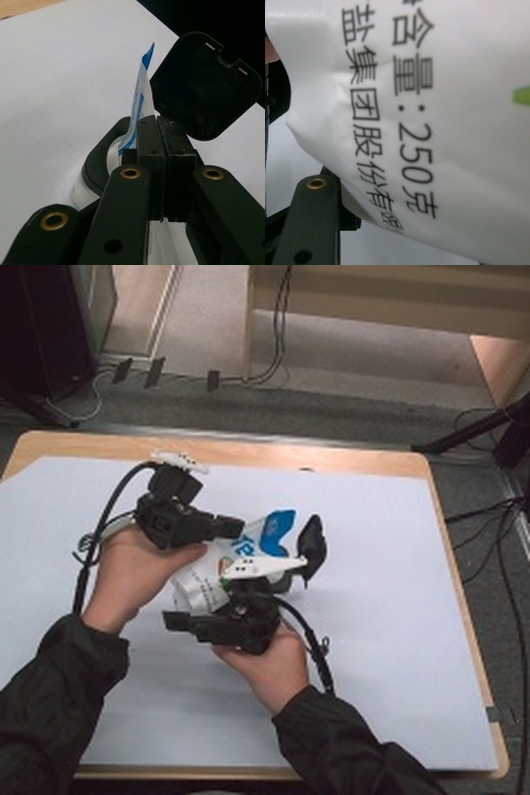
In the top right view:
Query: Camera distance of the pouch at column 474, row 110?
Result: Approximately 4.9 centimetres.
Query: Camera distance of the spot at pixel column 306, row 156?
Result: Approximately 29.7 centimetres.
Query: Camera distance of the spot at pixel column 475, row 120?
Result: Approximately 4.9 centimetres.
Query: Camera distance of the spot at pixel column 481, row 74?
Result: Approximately 4.6 centimetres.
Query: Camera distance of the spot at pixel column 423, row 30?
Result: Approximately 4.7 centimetres.
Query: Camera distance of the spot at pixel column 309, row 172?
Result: Approximately 27.3 centimetres.
